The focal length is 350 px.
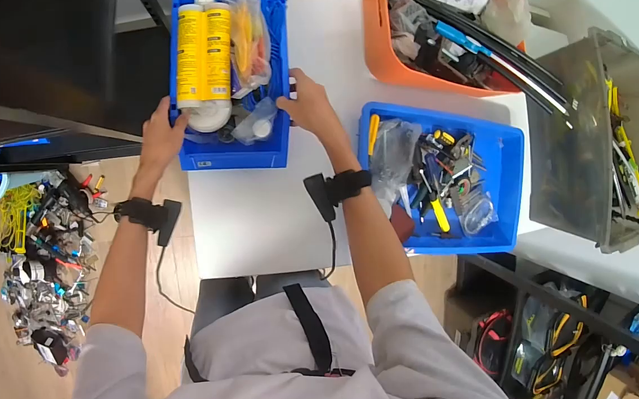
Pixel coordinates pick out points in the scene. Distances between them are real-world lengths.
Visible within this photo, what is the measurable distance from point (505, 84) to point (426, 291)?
1225 mm

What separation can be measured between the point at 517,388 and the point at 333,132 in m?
1.369

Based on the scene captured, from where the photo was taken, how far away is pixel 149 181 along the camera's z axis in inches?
17.24

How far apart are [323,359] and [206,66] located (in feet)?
1.579

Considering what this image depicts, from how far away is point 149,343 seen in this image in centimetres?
138.6

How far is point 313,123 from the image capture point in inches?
18.49

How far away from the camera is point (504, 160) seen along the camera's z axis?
0.792 meters

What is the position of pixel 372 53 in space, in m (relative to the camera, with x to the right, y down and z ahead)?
(0.117, -0.291, 0.653)

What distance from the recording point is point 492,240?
817mm

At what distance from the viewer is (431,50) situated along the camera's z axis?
609 millimetres

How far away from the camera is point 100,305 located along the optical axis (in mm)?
354

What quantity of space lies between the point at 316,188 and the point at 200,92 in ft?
0.778

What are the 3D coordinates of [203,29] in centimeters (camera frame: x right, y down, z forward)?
(-17.9, -27.8, 48.9)

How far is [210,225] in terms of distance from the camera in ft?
2.192

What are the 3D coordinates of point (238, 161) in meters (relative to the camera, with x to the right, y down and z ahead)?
(-0.151, -0.072, 0.630)

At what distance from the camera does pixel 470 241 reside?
31.50 inches

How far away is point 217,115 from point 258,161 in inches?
4.92
